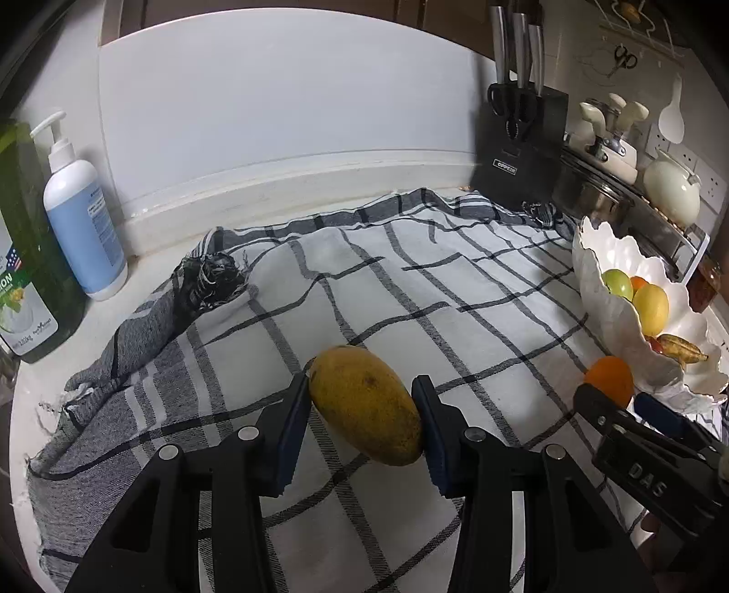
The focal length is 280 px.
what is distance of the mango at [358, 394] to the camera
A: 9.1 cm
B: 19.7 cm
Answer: A
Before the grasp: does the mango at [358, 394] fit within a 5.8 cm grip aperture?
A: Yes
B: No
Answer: A
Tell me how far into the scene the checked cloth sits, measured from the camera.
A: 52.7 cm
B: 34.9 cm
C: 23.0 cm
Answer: C
